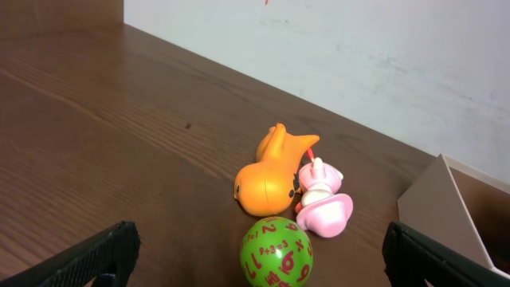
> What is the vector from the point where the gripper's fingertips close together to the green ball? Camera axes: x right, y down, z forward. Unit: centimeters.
(1.7, 6.0, 11.5)
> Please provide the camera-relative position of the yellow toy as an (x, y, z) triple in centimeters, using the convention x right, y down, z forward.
(1.0, 4.5, 27.5)
